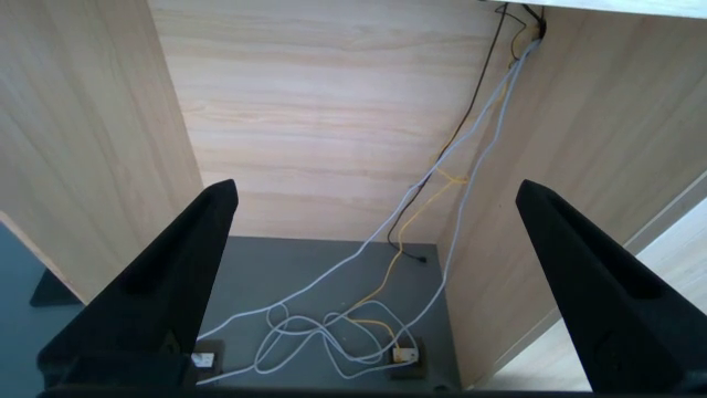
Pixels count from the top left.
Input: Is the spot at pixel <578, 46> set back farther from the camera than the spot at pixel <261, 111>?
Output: no
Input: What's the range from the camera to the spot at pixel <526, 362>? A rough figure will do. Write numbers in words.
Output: seventy-six centimetres
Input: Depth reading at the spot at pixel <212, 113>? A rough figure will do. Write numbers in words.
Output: eighty-seven centimetres
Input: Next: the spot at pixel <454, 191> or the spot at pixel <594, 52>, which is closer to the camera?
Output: the spot at pixel <594, 52>
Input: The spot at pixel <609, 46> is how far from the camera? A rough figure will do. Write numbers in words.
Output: fifty-five centimetres
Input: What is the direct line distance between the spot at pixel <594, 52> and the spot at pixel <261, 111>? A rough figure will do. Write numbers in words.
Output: sixty-five centimetres
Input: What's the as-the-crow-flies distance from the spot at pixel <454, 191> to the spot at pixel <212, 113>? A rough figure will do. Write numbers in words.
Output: sixty-six centimetres
